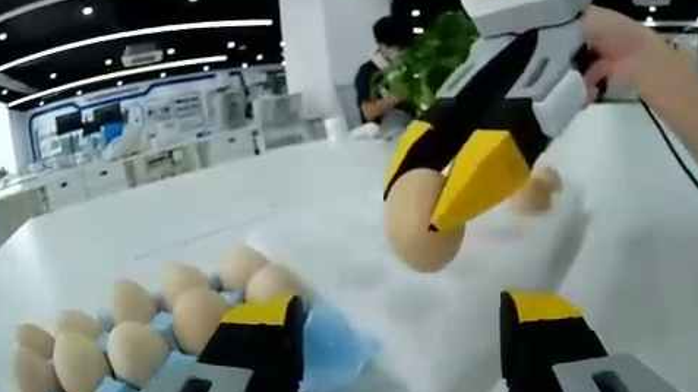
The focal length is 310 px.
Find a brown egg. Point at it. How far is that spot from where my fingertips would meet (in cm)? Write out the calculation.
Where the fingertips would meet: pixel (387, 270), depth ≈ 12.4 cm
Brown egg: pixel (423, 249), depth ≈ 13.3 cm
Ahead = object depth − fingertip depth = 13.3 − 12.4 = 0.9 cm
Right of the fingertips ≈ 1.6 cm
Down from the fingertips ≈ -0.6 cm
Distance = √(ahead² + right² + down²) = √(0.9² + 1.6² + (-0.6)²) = 1.9 cm
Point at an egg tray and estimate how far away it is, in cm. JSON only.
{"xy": [164, 325], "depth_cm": 12.4}
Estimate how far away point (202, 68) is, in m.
5.118
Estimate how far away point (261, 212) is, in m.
0.439
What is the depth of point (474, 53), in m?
0.201
